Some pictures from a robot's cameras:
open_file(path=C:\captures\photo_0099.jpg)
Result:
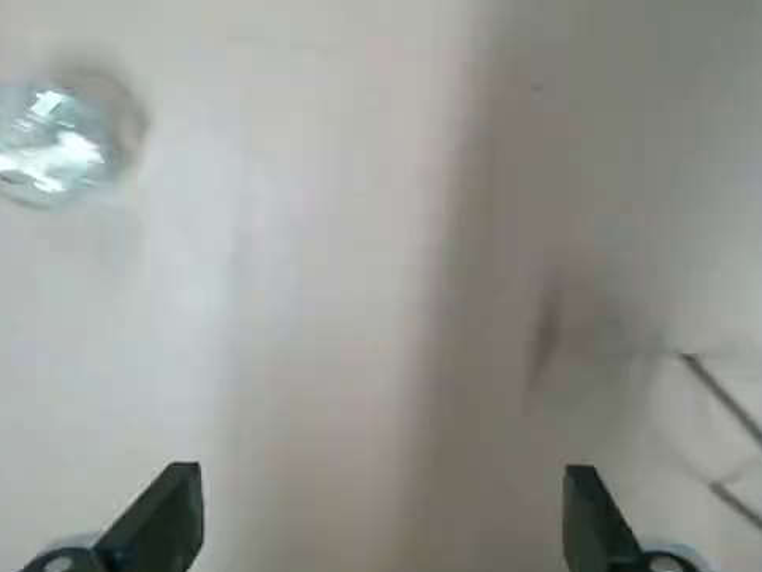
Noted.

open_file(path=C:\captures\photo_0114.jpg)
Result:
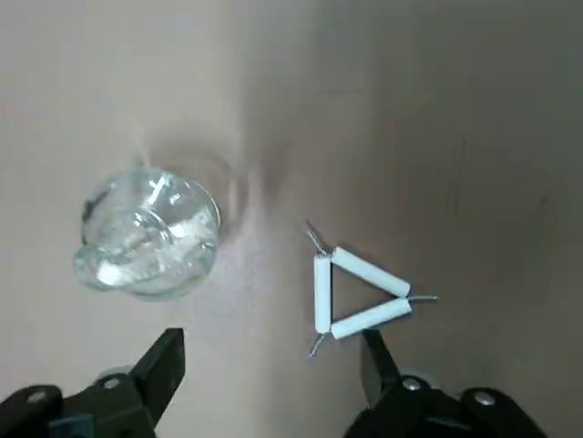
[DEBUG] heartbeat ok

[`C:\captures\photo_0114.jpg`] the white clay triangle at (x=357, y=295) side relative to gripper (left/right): right
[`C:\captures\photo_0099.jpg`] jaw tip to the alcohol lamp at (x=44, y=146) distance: 0.369 m
